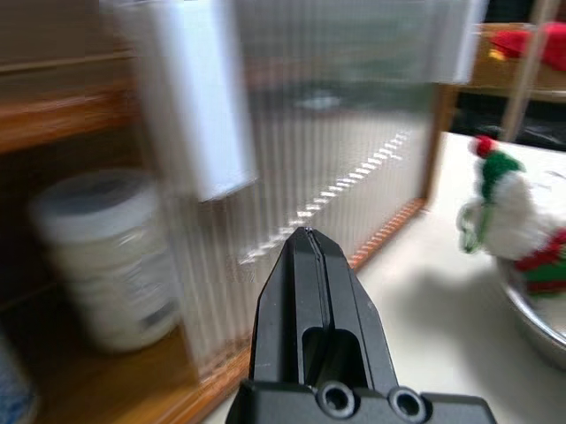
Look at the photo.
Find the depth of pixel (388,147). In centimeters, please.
approximately 23 cm

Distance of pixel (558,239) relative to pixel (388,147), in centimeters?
approximately 11 cm

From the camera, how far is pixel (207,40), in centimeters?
approximately 9 cm

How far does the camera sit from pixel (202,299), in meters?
approximately 0.16 m

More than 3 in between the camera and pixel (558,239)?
yes

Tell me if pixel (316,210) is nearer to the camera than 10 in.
yes

